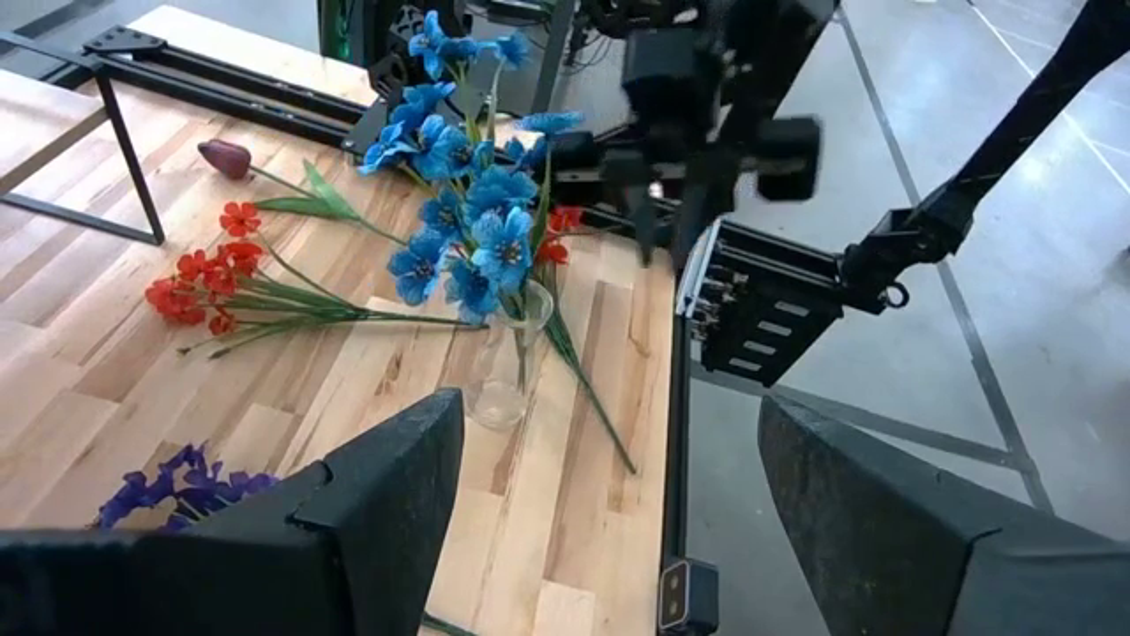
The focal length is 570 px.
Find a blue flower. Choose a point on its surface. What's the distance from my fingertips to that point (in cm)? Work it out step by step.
Where the fingertips would meet: pixel (621, 422), depth ≈ 11.0 cm
Blue flower: pixel (414, 264), depth ≈ 26.3 cm
Forward = object depth - fingertip depth = 26.3 - 11.0 = 15.3 cm
Right of the fingertips ≈ -8.1 cm
Down from the fingertips ≈ -4.6 cm
Straight-line distance = sqrt(forward^2 + right^2 + down^2) = sqrt(15.3^2 + (-8.1)^2 + (-4.6)^2) = 17.9 cm
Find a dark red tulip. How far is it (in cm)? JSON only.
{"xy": [230, 158], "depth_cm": 60.4}
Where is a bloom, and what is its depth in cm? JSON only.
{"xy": [241, 219], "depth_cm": 56.0}
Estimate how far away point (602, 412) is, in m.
0.55
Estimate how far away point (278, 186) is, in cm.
62.5
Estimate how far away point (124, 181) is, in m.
0.58
